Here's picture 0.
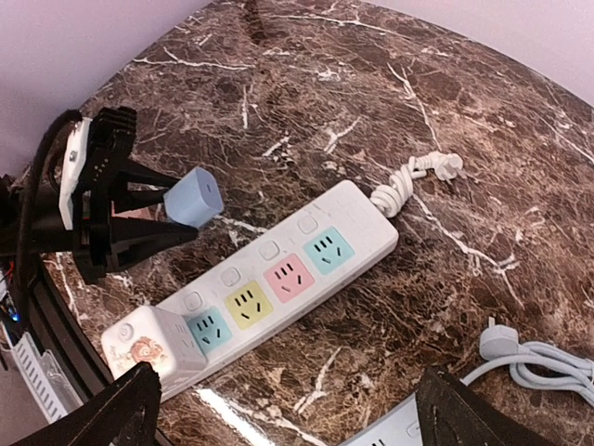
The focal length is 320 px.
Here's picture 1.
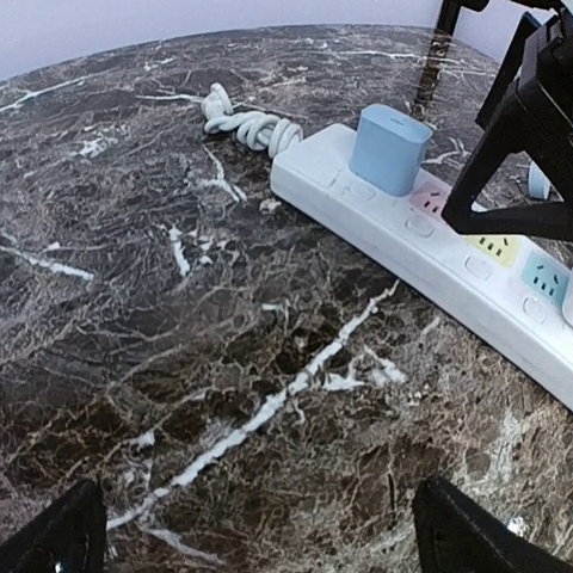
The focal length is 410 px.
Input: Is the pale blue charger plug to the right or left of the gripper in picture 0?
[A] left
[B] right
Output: [A] left
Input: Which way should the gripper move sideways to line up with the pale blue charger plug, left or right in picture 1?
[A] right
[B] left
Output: [A] right
